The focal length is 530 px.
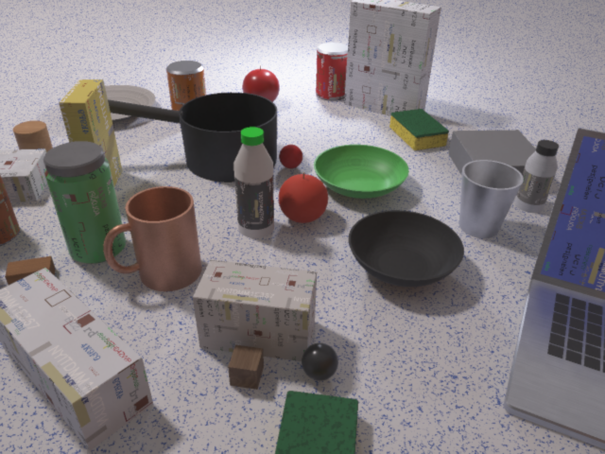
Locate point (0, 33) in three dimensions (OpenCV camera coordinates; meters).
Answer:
(-0.895, -0.573, 1.577)

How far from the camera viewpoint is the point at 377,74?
1.110 meters

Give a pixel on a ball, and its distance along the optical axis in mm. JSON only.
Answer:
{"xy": [319, 361], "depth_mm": 555}

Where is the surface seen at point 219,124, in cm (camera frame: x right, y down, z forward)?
(-15.8, -19.6, 101.8)

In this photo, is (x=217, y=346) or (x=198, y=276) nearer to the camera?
(x=217, y=346)

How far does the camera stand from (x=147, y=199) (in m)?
0.689

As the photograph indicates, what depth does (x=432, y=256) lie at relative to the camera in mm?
743

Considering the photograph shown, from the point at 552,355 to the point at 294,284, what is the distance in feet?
0.986

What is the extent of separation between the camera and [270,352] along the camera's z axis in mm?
598

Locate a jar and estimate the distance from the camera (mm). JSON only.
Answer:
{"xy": [83, 199], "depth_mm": 666}

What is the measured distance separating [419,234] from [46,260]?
1.675 feet

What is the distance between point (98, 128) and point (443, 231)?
540 mm

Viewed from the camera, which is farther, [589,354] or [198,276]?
[198,276]

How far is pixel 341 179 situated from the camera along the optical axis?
0.918 meters

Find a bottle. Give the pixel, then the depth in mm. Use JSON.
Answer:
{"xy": [538, 178], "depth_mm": 815}

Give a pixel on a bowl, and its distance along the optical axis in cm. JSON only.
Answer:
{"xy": [360, 170], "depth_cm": 94.2}

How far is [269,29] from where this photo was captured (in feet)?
5.422

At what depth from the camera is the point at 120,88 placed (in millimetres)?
1196

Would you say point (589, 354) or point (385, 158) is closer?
point (589, 354)

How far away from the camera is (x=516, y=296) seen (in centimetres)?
69.2

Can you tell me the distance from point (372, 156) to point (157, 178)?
0.379 m
